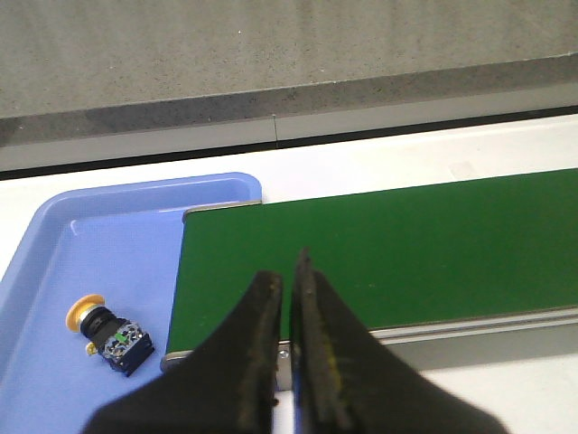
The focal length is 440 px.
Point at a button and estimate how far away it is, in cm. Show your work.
Position in the image: (107, 334)
Endpoints: (71, 307), (143, 362)
Size in pixels = √((143 − 71)² + (362 − 307)²) = 91 px
True size ≈ 8.2 cm
Depth = focal length × true size ÷ size in pixels = 440 × 8.2 ÷ 91 = 39.6 cm
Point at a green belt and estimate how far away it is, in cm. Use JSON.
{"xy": [406, 253], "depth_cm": 37.9}
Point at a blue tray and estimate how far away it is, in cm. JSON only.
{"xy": [54, 245], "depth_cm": 50.9}
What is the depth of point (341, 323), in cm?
8.6
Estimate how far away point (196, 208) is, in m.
0.440
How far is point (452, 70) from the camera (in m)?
0.555
